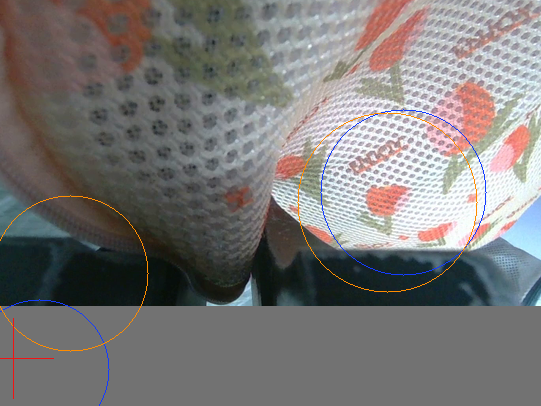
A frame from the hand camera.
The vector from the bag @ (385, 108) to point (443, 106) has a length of 2 cm.
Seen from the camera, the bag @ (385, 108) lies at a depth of 13 cm.
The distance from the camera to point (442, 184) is 14 cm.
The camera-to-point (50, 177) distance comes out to 7 cm.
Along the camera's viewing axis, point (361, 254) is 3 cm out.
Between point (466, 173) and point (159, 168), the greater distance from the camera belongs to point (466, 173).
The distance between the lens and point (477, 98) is 13 cm.
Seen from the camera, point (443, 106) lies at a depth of 13 cm.
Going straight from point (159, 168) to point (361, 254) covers 4 cm.
